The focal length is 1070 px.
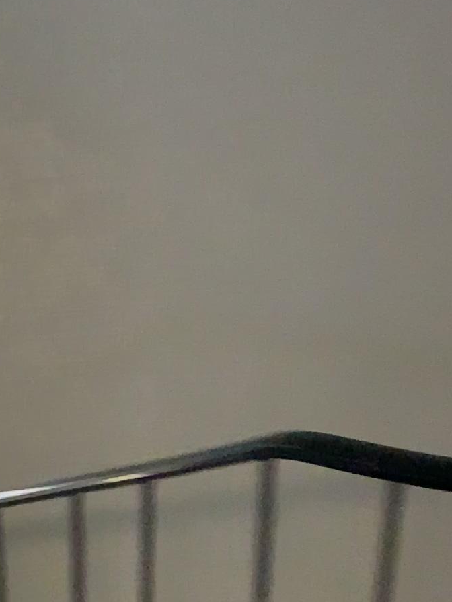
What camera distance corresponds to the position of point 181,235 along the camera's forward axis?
5.24ft

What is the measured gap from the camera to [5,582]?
2060 mm

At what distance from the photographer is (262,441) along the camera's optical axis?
1.31 m

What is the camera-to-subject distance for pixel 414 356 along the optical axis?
144cm

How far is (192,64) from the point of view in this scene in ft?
4.93

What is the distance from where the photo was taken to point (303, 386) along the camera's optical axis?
1553 millimetres

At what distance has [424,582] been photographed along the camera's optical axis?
1512 mm

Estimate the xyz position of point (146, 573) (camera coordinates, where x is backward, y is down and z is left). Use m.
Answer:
(-1.79, 0.46, 0.13)

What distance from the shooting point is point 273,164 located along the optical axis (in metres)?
1.47

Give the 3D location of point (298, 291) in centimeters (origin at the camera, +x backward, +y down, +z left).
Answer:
(-151, -1, -10)

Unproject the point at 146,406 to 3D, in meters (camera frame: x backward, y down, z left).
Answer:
(-1.73, 0.17, 0.13)

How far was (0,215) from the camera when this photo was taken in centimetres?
181
